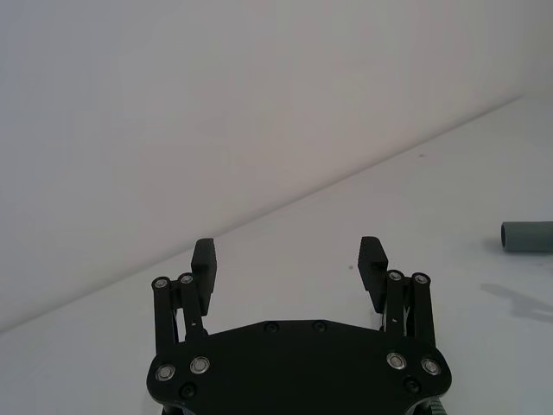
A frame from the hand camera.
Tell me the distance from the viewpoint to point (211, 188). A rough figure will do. 435 millimetres.
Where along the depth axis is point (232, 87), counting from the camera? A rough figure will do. 398 millimetres.
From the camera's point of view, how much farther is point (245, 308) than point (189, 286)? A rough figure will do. 195 millimetres.
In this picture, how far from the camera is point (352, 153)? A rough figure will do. 545 millimetres.
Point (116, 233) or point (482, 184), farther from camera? Point (482, 184).
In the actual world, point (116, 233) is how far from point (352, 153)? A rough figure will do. 362 millimetres.
